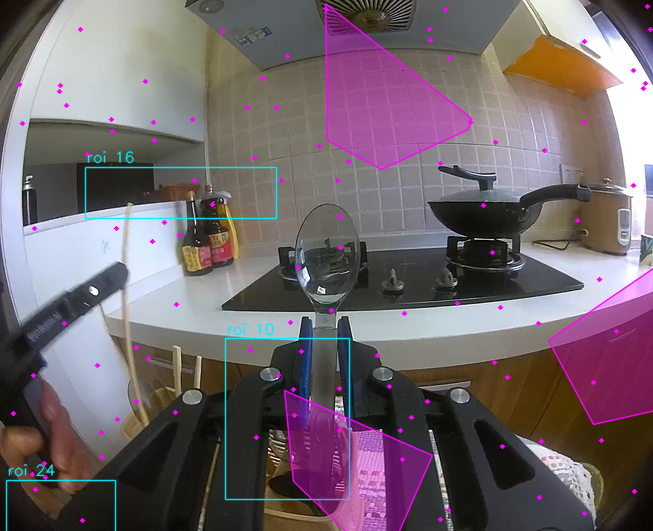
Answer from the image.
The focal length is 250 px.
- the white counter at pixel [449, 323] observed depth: 31.0 centimeters.
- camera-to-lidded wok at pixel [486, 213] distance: 42.7 centimeters.
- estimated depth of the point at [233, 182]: 91.0 centimeters.
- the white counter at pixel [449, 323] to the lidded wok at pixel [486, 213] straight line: 26.9 centimeters.
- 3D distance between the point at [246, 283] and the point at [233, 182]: 50.9 centimeters.
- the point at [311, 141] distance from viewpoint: 81.8 centimeters.
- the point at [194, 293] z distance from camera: 56.0 centimeters.
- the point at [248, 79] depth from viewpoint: 78.4 centimeters.
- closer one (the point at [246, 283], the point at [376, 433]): The point at [376, 433].
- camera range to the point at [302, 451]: 13.1 centimeters.
